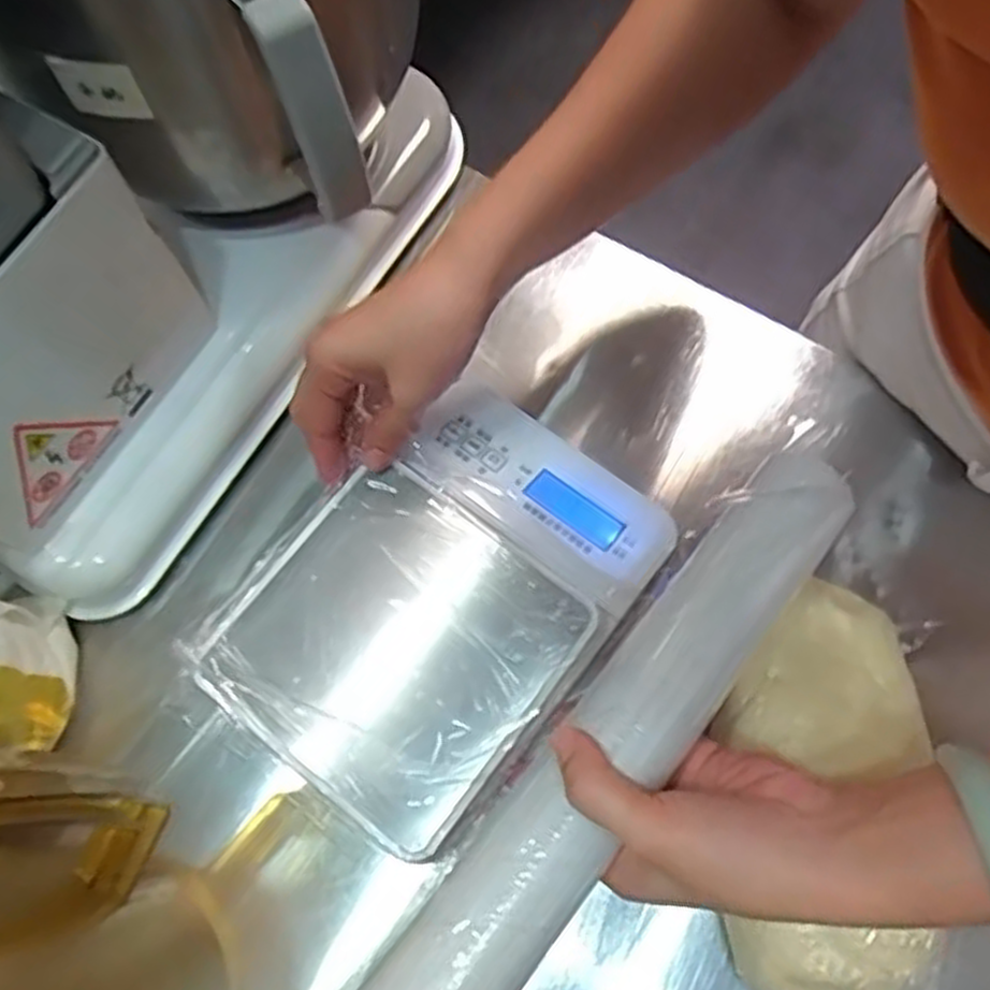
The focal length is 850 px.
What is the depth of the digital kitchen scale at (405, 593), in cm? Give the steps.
Opposite edges: (571, 445), (292, 768)
Physical span ≈ 21.5 cm
Span in pixels = √((571 - 292)² + (768 - 445)²) = 427 px
Depth = focal length × physical span / span in pixels = 850 × 21.5 / 427 = 42.8 cm
